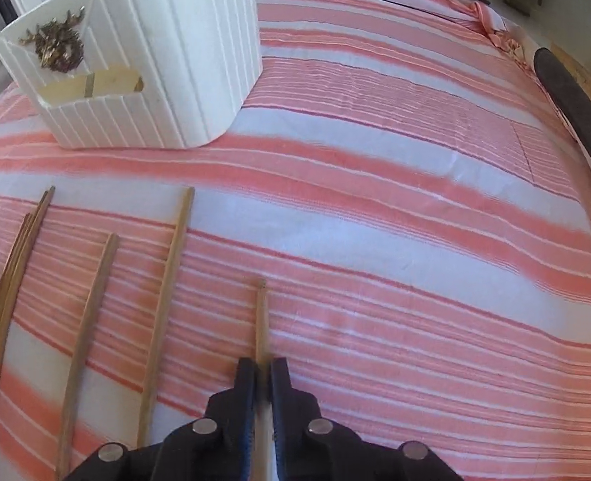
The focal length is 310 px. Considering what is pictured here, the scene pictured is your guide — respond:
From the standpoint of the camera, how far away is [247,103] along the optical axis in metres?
0.203

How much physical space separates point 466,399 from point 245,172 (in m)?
0.165

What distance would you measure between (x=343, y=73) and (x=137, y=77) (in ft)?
0.534

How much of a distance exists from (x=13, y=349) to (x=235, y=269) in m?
0.145

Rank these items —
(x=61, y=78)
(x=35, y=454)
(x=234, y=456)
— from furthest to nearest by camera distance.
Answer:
(x=61, y=78) → (x=35, y=454) → (x=234, y=456)

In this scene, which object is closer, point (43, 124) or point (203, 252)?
point (203, 252)

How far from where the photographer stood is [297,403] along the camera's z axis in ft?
0.284

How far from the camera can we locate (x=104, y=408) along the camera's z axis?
0.339 ft

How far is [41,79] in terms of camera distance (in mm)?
124

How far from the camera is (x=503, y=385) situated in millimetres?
113

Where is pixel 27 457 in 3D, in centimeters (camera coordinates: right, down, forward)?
(-14.2, 11.0, 8.0)

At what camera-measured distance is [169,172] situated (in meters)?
0.170

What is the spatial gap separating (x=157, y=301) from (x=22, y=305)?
0.099 metres

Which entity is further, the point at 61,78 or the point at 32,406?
the point at 61,78

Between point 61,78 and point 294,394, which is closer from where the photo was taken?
point 294,394

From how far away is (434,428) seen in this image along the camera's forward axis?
0.105 m

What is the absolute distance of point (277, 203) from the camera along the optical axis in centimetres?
15.9

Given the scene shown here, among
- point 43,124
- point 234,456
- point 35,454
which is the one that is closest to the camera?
point 234,456

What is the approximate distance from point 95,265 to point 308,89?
0.615ft

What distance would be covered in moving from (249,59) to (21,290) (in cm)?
22.0

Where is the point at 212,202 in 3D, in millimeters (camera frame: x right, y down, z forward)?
(-44, -21, 158)

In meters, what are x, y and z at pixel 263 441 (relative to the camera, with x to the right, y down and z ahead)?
(-0.011, 0.080, 0.103)

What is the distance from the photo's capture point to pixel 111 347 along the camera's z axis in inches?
4.66
